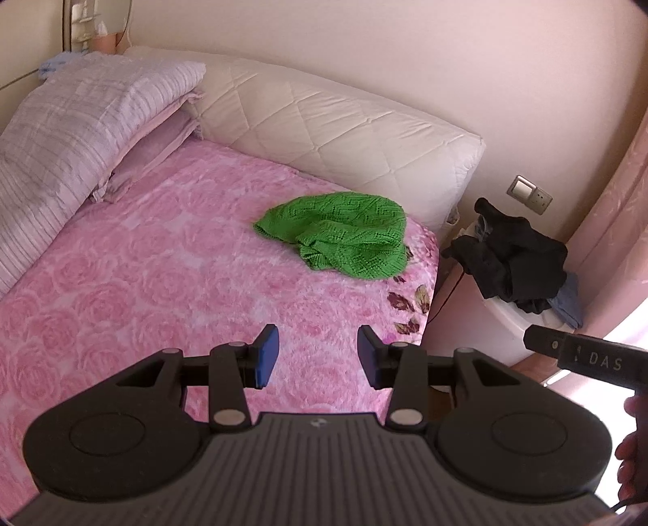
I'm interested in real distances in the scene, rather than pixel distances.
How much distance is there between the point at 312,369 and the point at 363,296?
194 mm

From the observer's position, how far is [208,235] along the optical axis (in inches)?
25.78

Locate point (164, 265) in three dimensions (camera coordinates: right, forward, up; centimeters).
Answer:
(-32.6, 57.9, -0.1)

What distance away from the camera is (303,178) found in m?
0.839

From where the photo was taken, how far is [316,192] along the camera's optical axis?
0.805 m

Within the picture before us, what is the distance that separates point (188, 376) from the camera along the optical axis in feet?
0.288

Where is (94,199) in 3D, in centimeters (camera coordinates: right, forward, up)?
(-58.8, 61.9, 17.2)

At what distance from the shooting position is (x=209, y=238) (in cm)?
64.9

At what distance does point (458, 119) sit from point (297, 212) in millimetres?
597

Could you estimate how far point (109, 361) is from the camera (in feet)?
1.390

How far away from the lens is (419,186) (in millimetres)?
772

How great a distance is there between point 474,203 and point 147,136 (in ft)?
3.504

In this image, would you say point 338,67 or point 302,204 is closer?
point 302,204

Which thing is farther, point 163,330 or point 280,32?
point 280,32

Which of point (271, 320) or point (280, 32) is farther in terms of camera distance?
point (280, 32)

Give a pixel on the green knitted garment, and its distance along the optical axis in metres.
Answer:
(340, 239), 0.618 metres

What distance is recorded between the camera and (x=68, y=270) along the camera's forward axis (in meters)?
0.503

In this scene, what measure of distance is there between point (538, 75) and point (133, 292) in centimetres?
119.8
